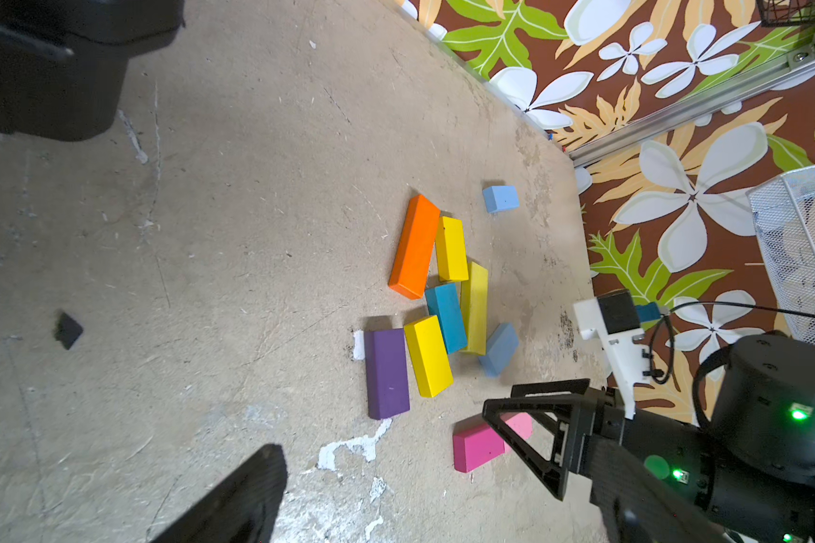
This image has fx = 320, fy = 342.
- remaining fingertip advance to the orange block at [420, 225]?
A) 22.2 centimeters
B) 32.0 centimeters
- A
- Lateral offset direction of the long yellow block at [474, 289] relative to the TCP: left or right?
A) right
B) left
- A
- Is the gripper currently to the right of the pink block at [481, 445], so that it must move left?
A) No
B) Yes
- A
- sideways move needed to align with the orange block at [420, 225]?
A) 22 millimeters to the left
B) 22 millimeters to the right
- A
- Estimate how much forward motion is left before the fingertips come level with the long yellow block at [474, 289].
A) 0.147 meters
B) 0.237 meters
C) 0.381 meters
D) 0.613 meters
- B
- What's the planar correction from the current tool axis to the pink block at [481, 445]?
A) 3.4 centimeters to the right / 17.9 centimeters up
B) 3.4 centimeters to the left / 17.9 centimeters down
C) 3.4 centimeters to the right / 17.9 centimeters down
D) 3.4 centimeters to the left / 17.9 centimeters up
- C
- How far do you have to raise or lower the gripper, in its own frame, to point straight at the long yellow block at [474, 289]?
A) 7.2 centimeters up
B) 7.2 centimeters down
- B
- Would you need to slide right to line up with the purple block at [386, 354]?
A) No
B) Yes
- A
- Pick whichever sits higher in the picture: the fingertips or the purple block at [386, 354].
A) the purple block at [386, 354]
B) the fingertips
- A
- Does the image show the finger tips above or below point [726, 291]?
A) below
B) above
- A
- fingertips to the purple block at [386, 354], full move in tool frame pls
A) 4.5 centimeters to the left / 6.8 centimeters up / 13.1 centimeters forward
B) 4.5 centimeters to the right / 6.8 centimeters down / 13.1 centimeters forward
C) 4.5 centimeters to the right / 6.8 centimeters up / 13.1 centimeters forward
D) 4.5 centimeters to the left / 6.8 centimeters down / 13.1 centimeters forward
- D
